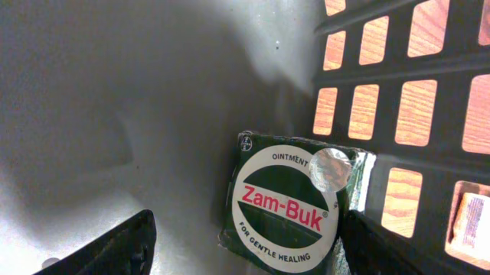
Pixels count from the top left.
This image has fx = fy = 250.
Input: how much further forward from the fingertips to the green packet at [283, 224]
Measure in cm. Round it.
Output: 1cm.
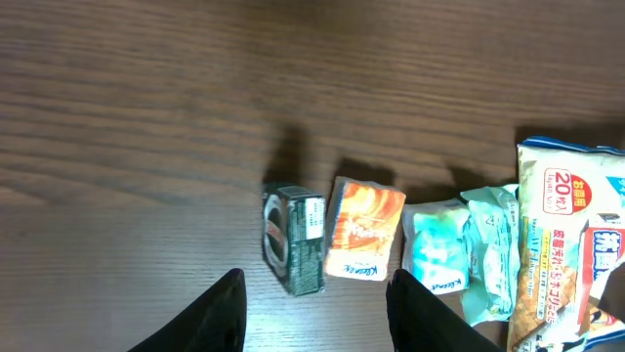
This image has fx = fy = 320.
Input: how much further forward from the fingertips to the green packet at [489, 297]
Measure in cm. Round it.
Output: 11cm.
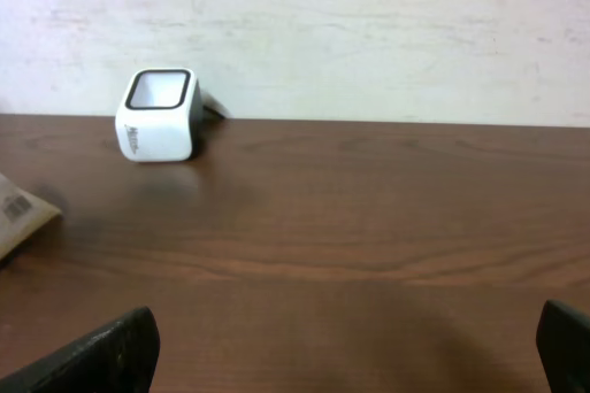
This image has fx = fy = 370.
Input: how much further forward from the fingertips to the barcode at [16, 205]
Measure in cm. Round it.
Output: 24cm.
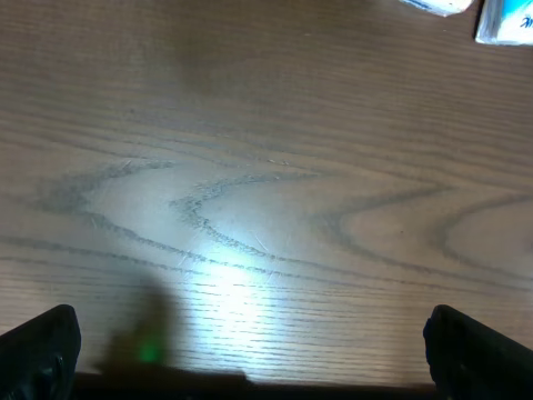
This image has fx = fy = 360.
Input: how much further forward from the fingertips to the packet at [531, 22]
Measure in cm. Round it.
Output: 19cm.
